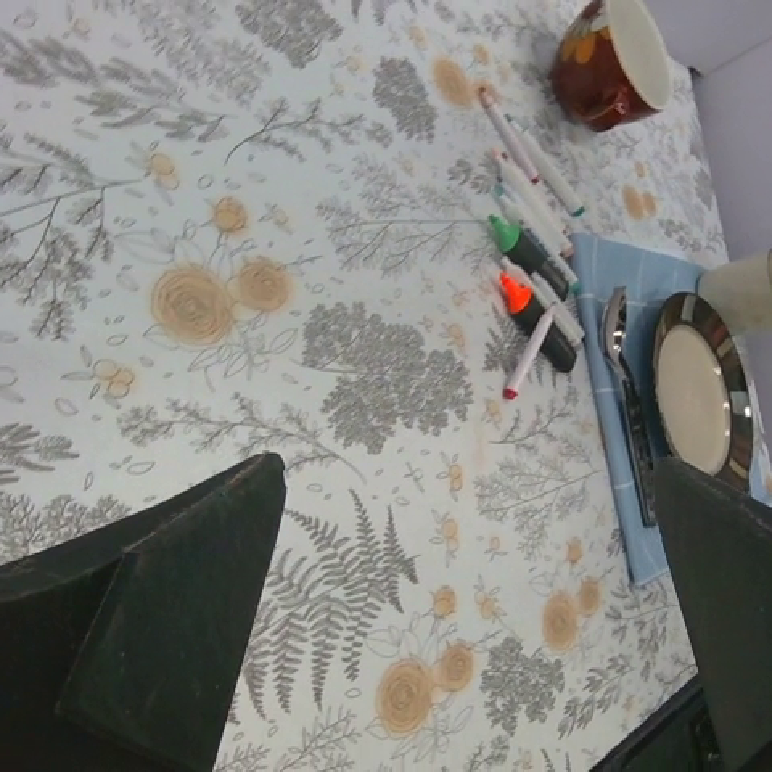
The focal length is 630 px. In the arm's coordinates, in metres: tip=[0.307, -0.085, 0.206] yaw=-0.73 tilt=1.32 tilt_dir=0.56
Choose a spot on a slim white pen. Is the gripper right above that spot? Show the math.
Slim white pen: pixel (537, 156)
Where the gripper would land: (158, 525)
Gap right in the picture ≈ 0.249 m
Gap up in the picture ≈ 0.325 m
Picture right, in the arm's axes = (cos(yaw), sin(yaw)) = (cos(-0.73), sin(-0.73)) = (0.745, -0.667)
Picture up, in the arm's axes = (-sin(yaw), cos(yaw)) = (0.667, 0.745)
Move = gap right × picture right + gap up × picture up = 0.249 × (0.745, -0.667) + 0.325 × (0.667, 0.745) = (0.402, 0.076) m
New position = tip + move = (0.307, -0.085) + (0.402, 0.076) = (0.709, -0.009) m
Length of the move = √(0.402² + 0.076²) = 0.409 m
Lined up (within 0.02 m)? 0.409 ≥ 0.02, so no
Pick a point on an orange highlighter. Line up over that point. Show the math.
Orange highlighter: pixel (523, 306)
Where the gripper would land: (158, 525)
Gap right in the picture ≈ 0.227 m
Gap up in the picture ≈ 0.179 m
Picture right, in the arm's axes = (cos(yaw), sin(yaw)) = (cos(-0.73), sin(-0.73)) = (0.745, -0.667)
Picture up, in the arm's axes = (-sin(yaw), cos(yaw)) = (0.667, 0.745)
Move = gap right × picture right + gap up × picture up = 0.227 × (0.745, -0.667) + 0.179 × (0.667, 0.745) = (0.289, -0.018) m
New position = tip + move = (0.307, -0.085) + (0.289, -0.018) = (0.596, -0.103) m
Length of the move = √(0.289² + (-0.018)²) = 0.290 m
Lined up before moving (within 0.02 m)? 0.290 ≥ 0.02, so no
